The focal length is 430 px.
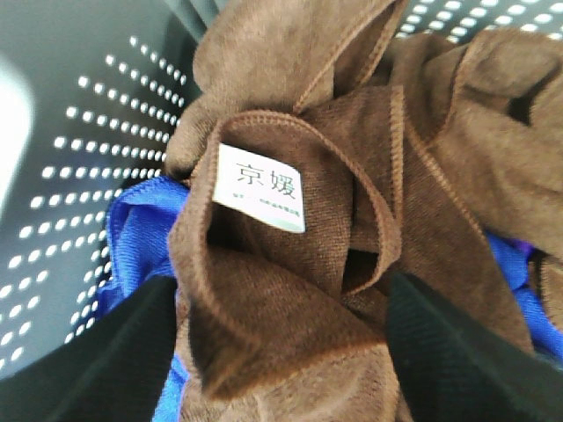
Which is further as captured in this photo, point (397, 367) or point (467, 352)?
point (397, 367)

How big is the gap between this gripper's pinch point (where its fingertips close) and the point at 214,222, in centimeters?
3.6

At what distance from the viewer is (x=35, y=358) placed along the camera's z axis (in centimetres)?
17.4

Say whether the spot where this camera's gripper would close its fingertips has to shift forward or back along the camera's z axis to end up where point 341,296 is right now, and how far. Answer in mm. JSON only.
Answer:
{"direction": "forward", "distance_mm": 44}

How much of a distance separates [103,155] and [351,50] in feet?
0.340

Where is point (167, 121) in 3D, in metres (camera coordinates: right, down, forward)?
(-0.056, -0.035, 0.215)

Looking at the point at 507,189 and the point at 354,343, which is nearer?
the point at 354,343

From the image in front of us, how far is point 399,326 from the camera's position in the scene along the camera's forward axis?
0.110 meters

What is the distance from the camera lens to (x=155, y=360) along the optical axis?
10.4cm

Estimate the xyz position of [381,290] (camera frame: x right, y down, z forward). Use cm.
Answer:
(4.4, 4.3, 18.8)

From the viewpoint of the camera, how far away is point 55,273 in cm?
16.7

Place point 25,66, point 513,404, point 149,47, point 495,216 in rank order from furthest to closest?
1. point 495,216
2. point 149,47
3. point 25,66
4. point 513,404

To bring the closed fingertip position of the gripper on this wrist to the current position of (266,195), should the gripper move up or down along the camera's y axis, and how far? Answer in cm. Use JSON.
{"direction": "up", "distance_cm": 3.0}

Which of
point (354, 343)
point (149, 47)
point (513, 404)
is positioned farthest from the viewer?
point (149, 47)

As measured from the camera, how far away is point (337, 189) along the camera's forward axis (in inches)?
6.45

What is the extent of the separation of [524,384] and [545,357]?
0.171 m

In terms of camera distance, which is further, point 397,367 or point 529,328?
point 529,328

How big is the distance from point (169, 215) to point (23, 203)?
0.260 feet

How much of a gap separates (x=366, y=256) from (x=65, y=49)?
0.415 ft

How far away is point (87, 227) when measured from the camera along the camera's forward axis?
7.01 inches

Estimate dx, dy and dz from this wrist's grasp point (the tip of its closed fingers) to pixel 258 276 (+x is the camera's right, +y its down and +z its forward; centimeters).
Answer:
(-0.7, -0.5, 1.6)

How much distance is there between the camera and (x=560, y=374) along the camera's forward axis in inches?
2.85

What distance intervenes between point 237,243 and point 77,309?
0.098m

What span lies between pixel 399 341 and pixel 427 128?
116 millimetres

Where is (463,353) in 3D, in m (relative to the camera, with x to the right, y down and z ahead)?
(0.033, 0.029, 0.079)

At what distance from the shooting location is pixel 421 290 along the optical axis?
105 millimetres

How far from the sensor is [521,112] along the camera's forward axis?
19.4 cm
